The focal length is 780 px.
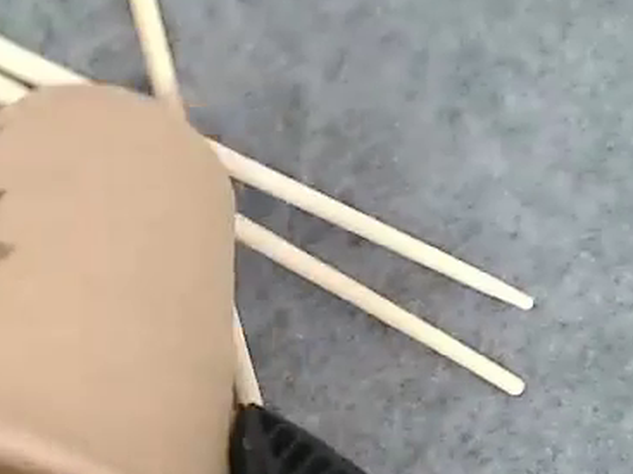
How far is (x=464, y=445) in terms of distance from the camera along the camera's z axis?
0.784 ft

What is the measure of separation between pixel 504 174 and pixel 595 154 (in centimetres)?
4.1

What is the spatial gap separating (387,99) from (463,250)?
5.1cm

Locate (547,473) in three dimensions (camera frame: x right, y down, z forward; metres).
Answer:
(0.075, 0.077, 0.257)

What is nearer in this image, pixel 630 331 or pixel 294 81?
pixel 294 81

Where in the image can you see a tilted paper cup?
[16, 386]

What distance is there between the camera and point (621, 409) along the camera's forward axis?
0.906 feet

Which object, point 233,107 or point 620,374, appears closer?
point 233,107

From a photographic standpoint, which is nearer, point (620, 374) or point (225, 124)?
point (225, 124)

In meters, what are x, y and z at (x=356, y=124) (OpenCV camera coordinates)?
(0.011, -0.031, 0.220)

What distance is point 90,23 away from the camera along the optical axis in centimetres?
18.2

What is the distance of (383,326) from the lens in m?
0.224

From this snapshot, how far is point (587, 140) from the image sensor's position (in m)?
0.268

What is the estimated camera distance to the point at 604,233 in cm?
27.2

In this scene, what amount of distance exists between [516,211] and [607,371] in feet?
0.225

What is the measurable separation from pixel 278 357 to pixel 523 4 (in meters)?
0.136

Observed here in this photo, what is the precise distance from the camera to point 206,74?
0.197 metres

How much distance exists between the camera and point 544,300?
0.844ft
